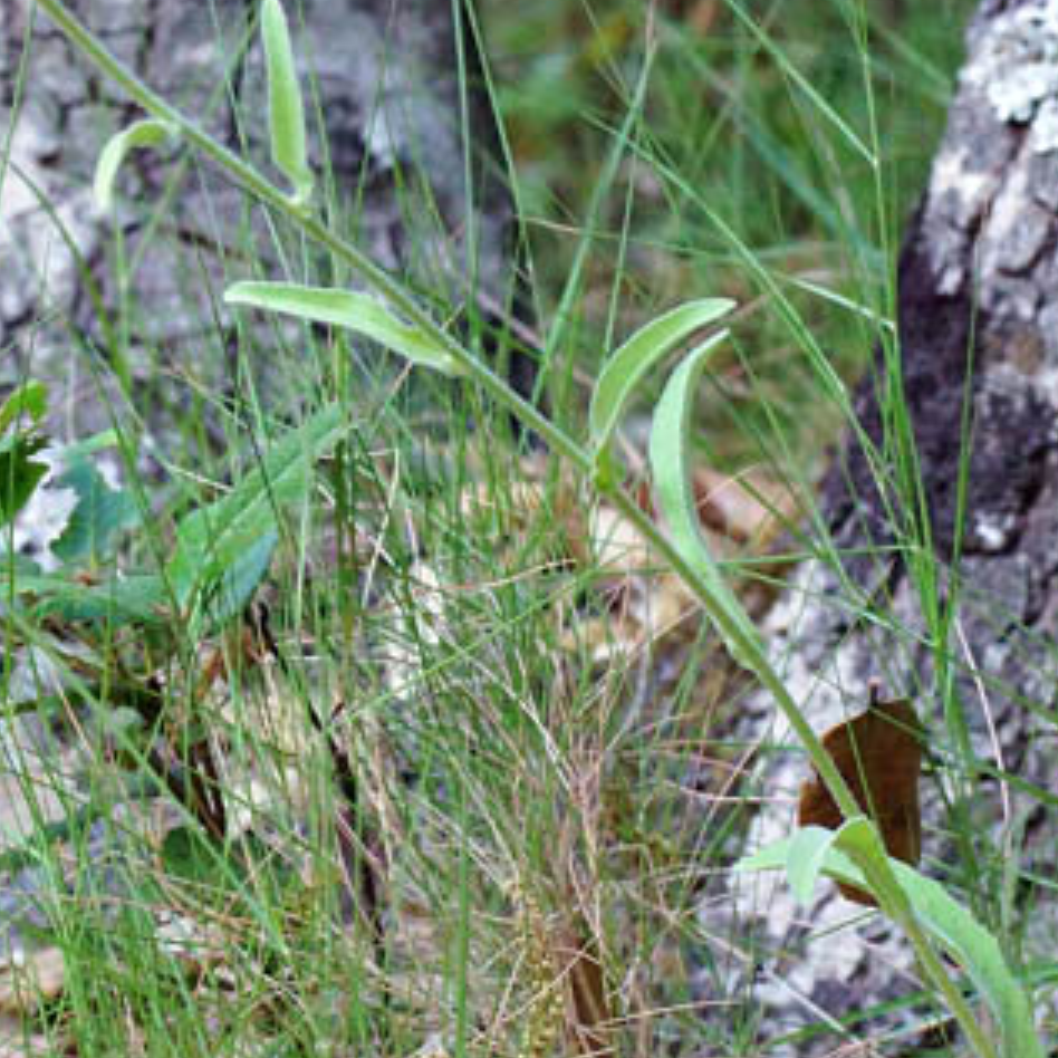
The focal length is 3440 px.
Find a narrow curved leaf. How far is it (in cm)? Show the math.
Position in the image: (346, 319)
Opposite edges: (239, 282), (460, 359)
Size in pixels = √((460 - 239)² + (359 - 282)²) = 234 px
Physical size ≈ 4.3 cm
Depth = focal length × physical size / size in pixels = 3440 × 4.3 / 234 = 63.2 cm
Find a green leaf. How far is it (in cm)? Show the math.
Position in the image: (681, 477)
Opposite edges: (681, 359), (708, 611)
Size in pixels = √((708 - 681)² + (611 - 359)²) = 253 px
Physical size ≈ 4.6 cm
Depth = focal length × physical size / size in pixels = 3440 × 4.6 / 253 = 62.5 cm
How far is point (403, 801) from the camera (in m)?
0.742
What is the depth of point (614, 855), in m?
0.750
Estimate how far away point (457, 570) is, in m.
0.763
